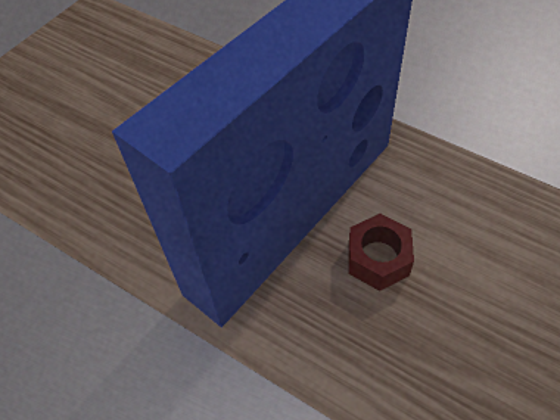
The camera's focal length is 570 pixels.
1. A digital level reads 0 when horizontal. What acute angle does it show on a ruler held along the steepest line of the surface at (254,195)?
88°
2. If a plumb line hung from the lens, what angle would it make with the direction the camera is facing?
33°
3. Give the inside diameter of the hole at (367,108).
33 mm
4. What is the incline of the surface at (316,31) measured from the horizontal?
0°
